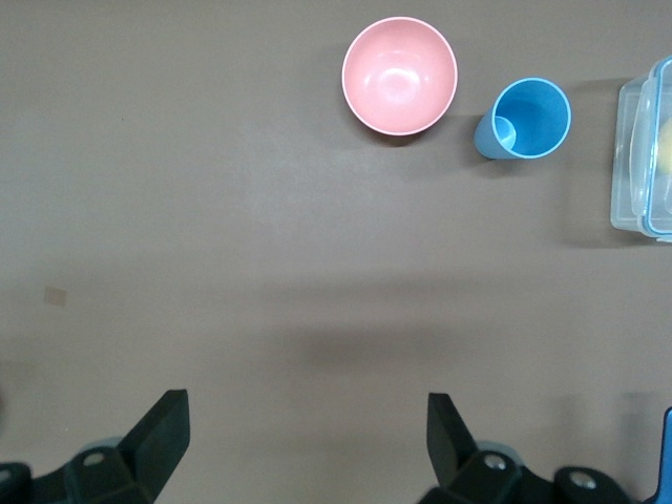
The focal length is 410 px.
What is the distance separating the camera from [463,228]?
0.542 m

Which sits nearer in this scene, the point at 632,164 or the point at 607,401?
the point at 632,164

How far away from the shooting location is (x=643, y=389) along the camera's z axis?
55.6cm

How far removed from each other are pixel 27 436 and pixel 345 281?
0.512 meters

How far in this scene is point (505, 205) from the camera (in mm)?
538

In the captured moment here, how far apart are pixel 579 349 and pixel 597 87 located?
348 millimetres

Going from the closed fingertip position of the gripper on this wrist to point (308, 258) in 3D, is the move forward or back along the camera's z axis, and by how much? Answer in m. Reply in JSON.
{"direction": "forward", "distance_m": 0.386}

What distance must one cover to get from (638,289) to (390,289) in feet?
1.104

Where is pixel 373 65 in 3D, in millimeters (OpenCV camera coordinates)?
(43, -235, 505)

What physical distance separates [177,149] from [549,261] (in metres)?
0.520

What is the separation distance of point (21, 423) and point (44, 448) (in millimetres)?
49

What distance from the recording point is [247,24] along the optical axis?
524mm

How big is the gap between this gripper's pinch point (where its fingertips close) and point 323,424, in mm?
446

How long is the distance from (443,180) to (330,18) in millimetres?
256

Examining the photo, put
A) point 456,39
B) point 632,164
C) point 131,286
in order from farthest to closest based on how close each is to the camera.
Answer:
point 131,286 > point 456,39 > point 632,164

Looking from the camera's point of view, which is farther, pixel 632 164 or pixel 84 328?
pixel 84 328

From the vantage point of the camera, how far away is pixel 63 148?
1.782ft

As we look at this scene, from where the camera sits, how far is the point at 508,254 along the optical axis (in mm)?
544

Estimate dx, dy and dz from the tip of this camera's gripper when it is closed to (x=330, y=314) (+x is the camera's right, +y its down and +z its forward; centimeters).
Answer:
(-0.1, 2.3, 39.2)

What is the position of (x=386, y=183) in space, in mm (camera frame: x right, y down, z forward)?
(64, -93, 539)

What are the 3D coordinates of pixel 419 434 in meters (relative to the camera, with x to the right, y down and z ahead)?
(0.114, 0.254, 0.569)

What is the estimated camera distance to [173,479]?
584 mm

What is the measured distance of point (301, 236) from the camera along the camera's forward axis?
0.547m

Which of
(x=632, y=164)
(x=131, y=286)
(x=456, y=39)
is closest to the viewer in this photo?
(x=632, y=164)

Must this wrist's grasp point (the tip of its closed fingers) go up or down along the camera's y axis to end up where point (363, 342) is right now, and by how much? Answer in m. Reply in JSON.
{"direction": "down", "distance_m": 0.063}

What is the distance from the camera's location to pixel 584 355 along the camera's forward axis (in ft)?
1.817

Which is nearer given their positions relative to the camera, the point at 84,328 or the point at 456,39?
the point at 456,39
